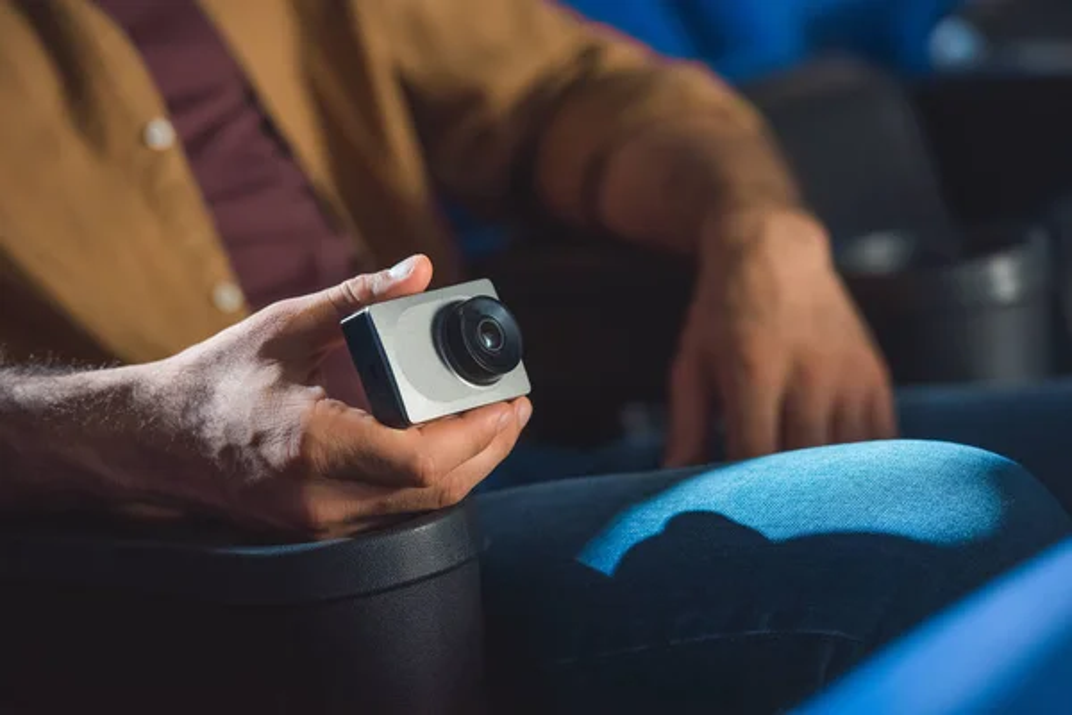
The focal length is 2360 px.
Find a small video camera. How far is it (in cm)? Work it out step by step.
Position in the image: (436, 354)
Edges: (354, 363), (520, 344)
Size in pixels = √((520 − 354)² + (363 − 344)²) = 167 px
Actual size ≈ 6.7 cm
Distance from the camera = focal length × actual size ÷ size in pixels = 2360 × 6.7 ÷ 167 = 94.7 cm
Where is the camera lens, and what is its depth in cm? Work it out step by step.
Position in the image: (479, 340)
Edges: (458, 302), (502, 374)
Size in pixels = √((502 − 458)² + (374 − 302)²) = 84 px
Actual size ≈ 3.4 cm
Distance from the camera = focal length × actual size ÷ size in pixels = 2360 × 3.4 ÷ 84 = 95.5 cm
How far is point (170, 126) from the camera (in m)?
1.281
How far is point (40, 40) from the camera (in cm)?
126.6
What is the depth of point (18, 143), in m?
1.225
